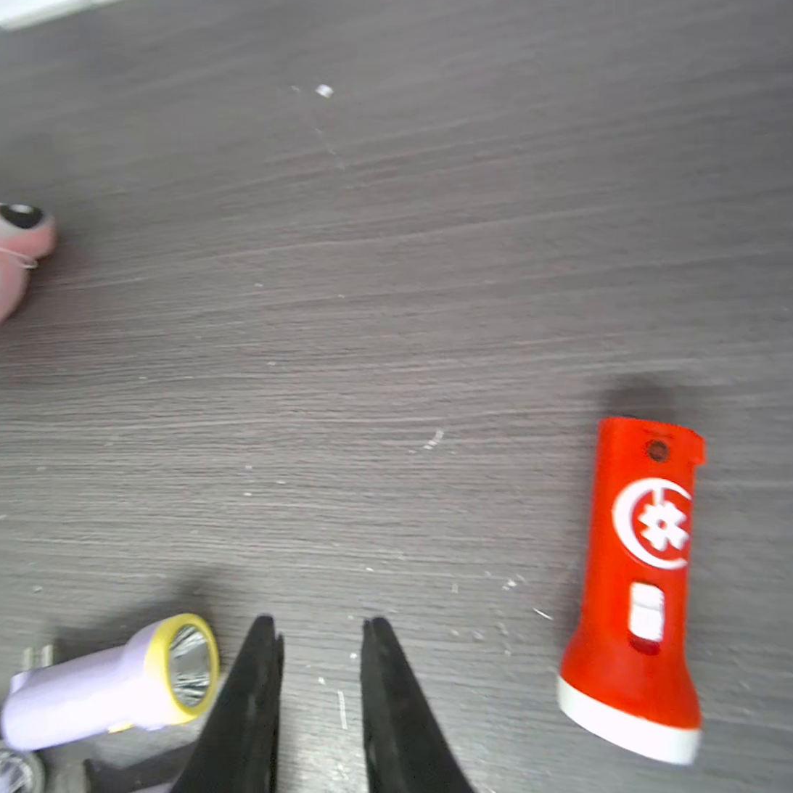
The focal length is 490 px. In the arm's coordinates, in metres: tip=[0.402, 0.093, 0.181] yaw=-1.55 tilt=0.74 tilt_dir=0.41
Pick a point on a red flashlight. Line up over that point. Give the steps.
Red flashlight: at (625, 688)
Where the gripper would land: (439, 539)
Offset right in the image ≈ 0.071 m
Offset up in the image ≈ -0.041 m
Image right, in the arm's axes = (cos(yaw), sin(yaw)) = (cos(-1.55), sin(-1.55)) = (0.021, -1.000)
Image up, in the arm's axes = (-sin(yaw), cos(yaw)) = (1.000, 0.021)
Move = offset right × image right + offset up × image up = 0.071 × (0.021, -1.000) + (-0.041) × (1.000, 0.021) = (-0.040, -0.072) m
Goal = tip + move = (0.402, 0.093) + (-0.040, -0.072) = (0.362, 0.021) m
Distance to move = √((-0.040)² + (-0.072)²) = 0.082 m
Lined up to begin with (within 0.02 m)? 0.082 ≥ 0.02, so no
